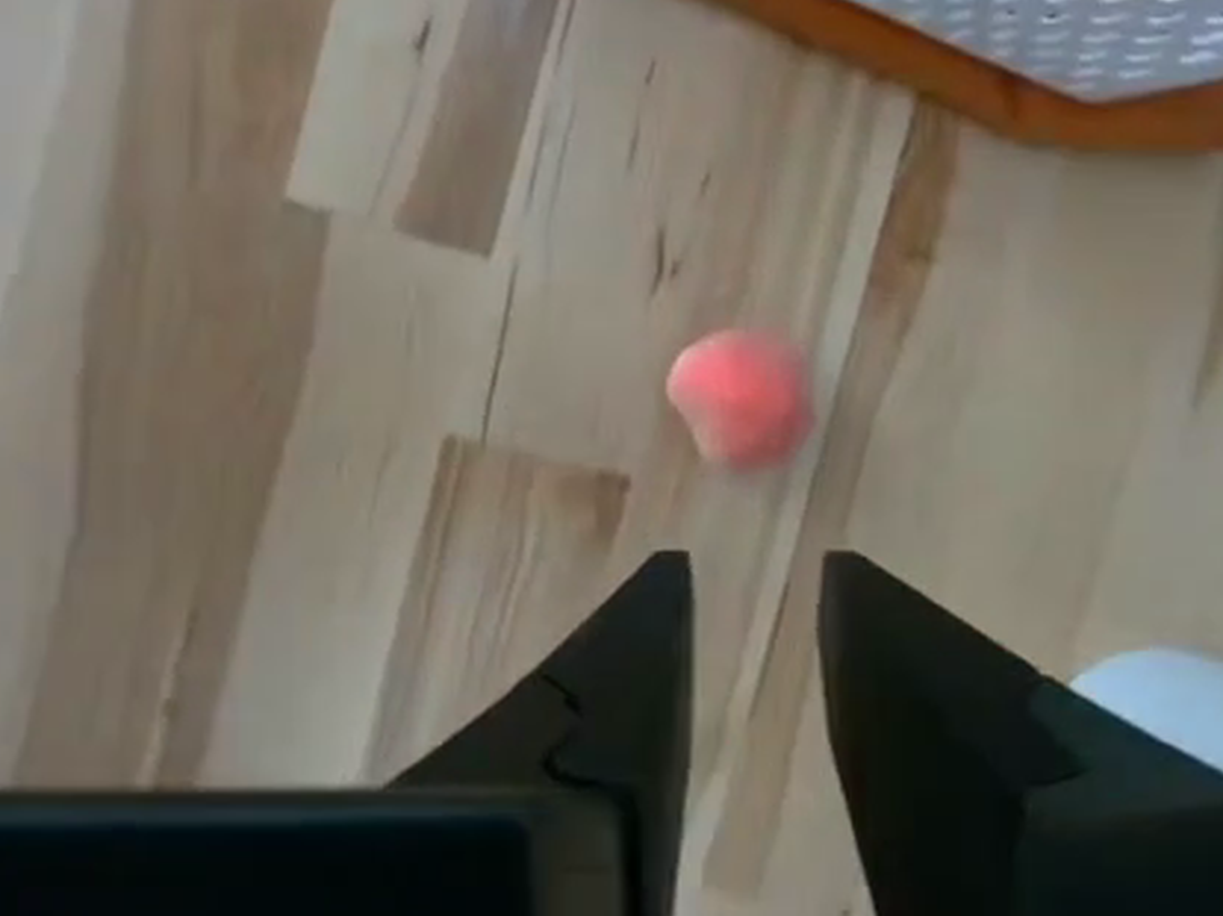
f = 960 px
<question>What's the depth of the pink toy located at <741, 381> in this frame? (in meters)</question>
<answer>From the lens, the pink toy located at <741, 381> is about 0.211 m away.</answer>
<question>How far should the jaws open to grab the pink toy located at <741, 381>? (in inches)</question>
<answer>Edge to edge, the pink toy located at <741, 381> spans 1.1 in.</answer>
